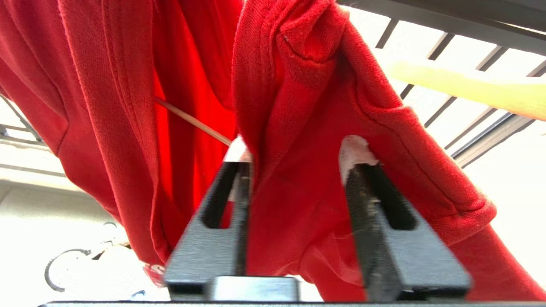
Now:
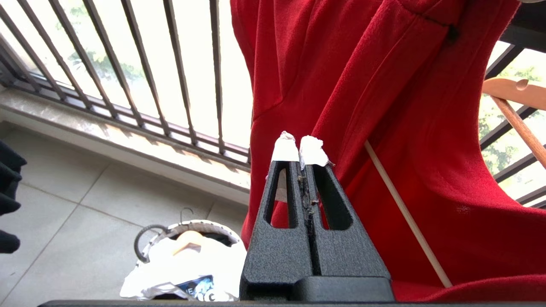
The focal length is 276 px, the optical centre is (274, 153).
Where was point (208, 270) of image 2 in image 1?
[138, 285]
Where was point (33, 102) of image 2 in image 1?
out of view
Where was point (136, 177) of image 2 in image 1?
[47, 198]
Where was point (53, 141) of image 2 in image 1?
out of view
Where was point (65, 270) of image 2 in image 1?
out of view
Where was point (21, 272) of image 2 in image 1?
out of view
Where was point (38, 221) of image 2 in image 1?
out of view
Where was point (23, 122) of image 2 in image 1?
out of view
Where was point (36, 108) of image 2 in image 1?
out of view
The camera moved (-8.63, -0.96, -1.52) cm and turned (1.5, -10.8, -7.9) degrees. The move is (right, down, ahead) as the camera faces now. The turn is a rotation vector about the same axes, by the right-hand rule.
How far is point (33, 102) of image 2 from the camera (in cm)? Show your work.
In image 1: out of view, so can't triangulate
Estimated depth ≈ 127.9 cm
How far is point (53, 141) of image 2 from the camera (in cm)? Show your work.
In image 1: out of view, so can't triangulate
Estimated depth ≈ 147.3 cm
